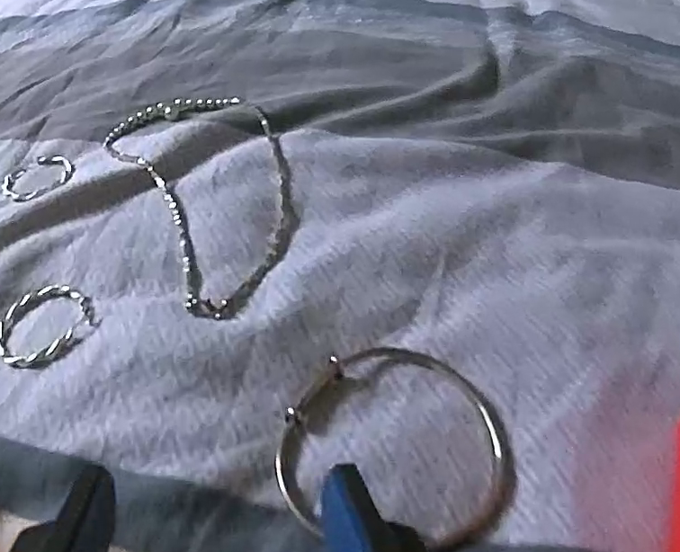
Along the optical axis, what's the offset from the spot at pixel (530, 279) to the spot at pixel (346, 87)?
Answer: By about 3.9 inches.
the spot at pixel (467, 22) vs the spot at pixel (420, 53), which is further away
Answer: The spot at pixel (467, 22).
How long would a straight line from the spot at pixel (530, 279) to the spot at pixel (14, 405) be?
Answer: Roughly 7.6 inches.
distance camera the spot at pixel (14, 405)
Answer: 6.2 inches from the camera.
